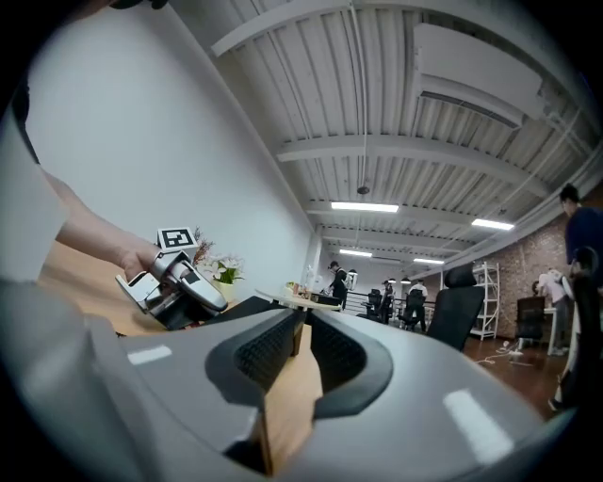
The surface at (431, 232) appears at a camera distance of 3.10 metres.
Measured from the camera, the surface at (381, 115) is 1.28 metres away.
From the camera's viewpoint, the closer of the surface at (334, 209) and the surface at (413, 248) is the surface at (334, 209).
The depth of the surface at (338, 284) is 3.01 metres.
The 3D distance between the surface at (277, 295) and the surface at (413, 248) comes to 4.73 metres.
Between the surface at (338, 284) and the surface at (389, 238), the distance is 2.14 metres.
Between the surface at (389, 238) and the surface at (277, 295), the more distant from the lens is the surface at (389, 238).
